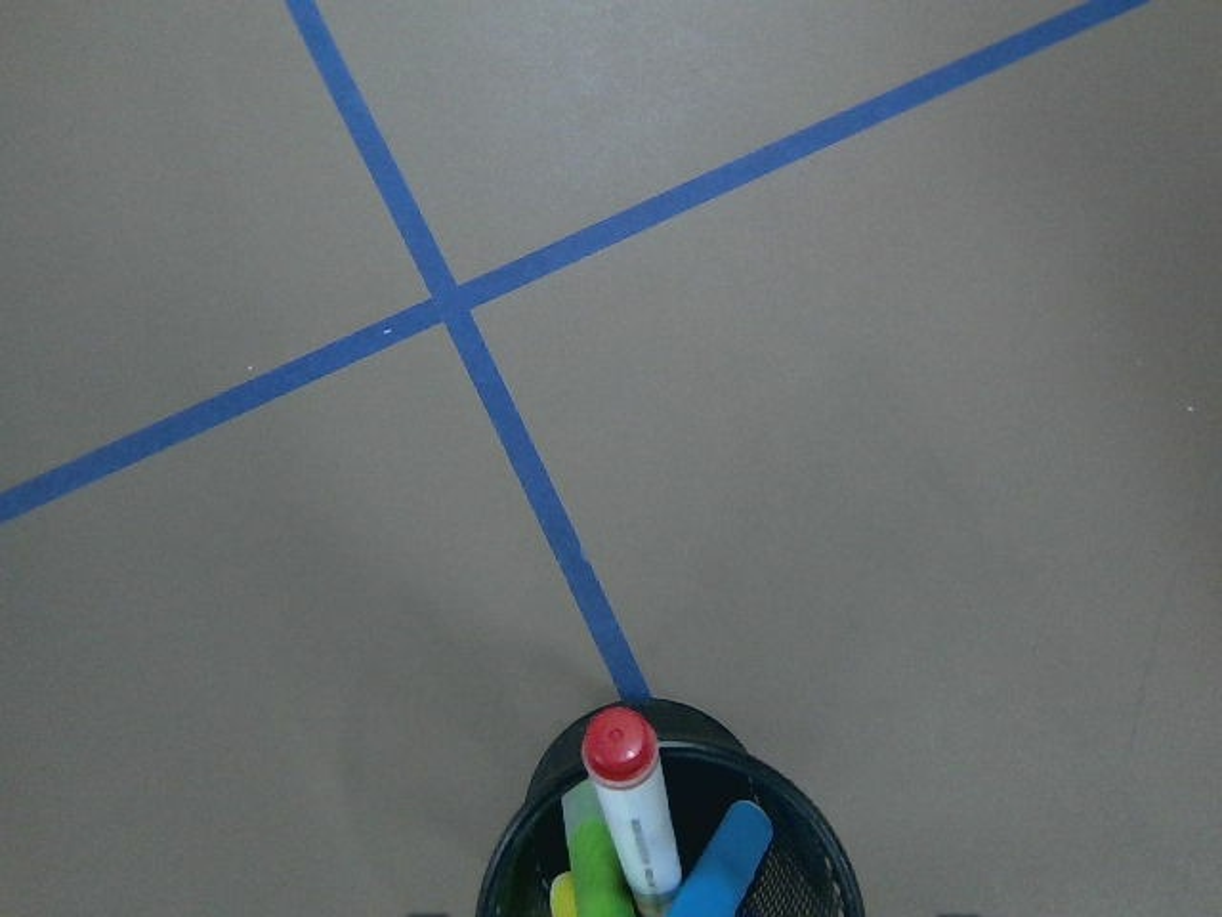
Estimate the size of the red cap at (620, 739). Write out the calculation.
True span ≈ 1.5 cm
Endpoints: (620, 707), (620, 784)
Span in the image = 784 - 707 = 77 px
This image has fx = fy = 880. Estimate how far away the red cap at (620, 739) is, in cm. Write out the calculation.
Distance = focal length × true span / span in the image = 880 × 1.5 / 77 = 17.1 cm
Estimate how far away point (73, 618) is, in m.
0.301
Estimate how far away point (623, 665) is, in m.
0.304
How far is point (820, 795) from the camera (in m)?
0.299
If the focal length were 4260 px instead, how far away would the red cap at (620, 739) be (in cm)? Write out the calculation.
Distance = focal length × true span / span in the image = 4260 × 1.5 / 77 = 83.0 cm
